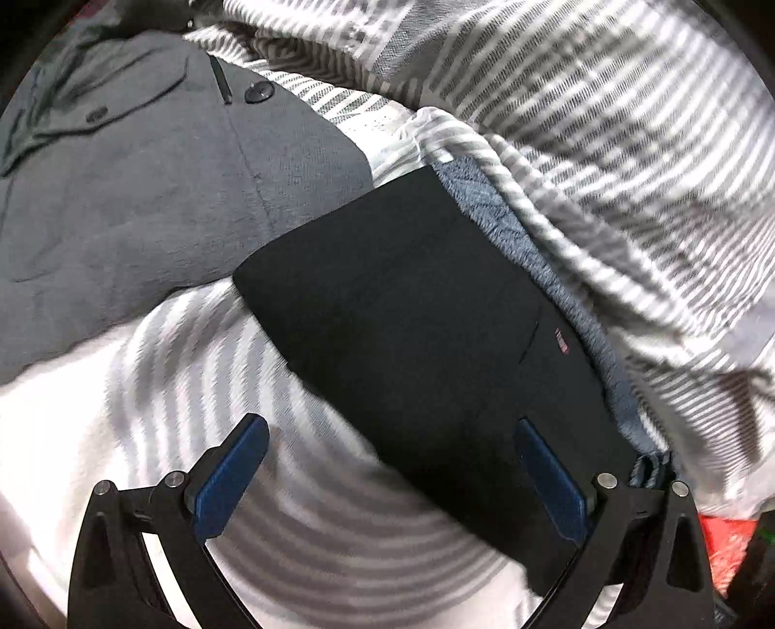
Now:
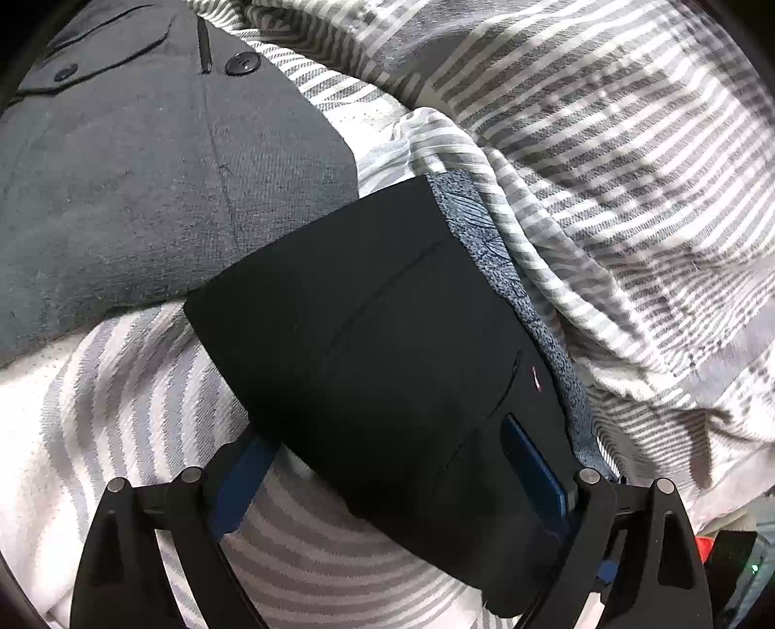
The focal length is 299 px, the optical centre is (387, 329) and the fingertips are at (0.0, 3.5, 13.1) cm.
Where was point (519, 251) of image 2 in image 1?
[532, 224]
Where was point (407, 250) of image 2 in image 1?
[421, 228]
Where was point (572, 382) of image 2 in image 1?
[601, 346]
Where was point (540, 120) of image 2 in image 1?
[528, 99]
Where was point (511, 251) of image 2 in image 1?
[526, 224]
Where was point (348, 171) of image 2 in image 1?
[363, 169]
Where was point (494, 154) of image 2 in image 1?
[495, 138]
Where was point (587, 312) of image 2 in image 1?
[609, 277]
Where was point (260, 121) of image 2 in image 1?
[283, 138]
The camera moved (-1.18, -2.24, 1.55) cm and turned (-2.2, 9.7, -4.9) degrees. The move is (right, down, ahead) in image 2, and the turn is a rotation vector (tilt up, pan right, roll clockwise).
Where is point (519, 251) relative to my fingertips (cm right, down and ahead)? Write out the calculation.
In image 1: (532, 224)
Lens distortion: too large to triangulate
Depth ≈ 19.1 cm
Right of the camera ≈ 9.3 cm
Down from the camera ≈ -5.5 cm
From the fingertips = (right, down, depth) - fingertips = (9.3, -5.5, 19.1) - (0.0, 3.5, 13.1) = (9.3, -9.0, 6.0) cm
Would closing now pinch that exact spot? no
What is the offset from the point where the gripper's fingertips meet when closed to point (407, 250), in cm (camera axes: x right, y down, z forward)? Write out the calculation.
In image 1: (421, 228)
Lens distortion: too large to triangulate
Depth ≈ 13.7 cm
Right of the camera = (x - centre x) × depth / focal length = (407 - 387) × 13.7 / 299 = 0.9 cm
Down from the camera = (y - centre y) × depth / focal length = (250 - 329) × 13.7 / 299 = -3.6 cm
From the fingertips = (right, down, depth) - fingertips = (0.9, -3.6, 13.7) - (0.0, 3.5, 13.1) = (0.9, -7.1, 0.6) cm
Would closing now pinch that exact spot? no
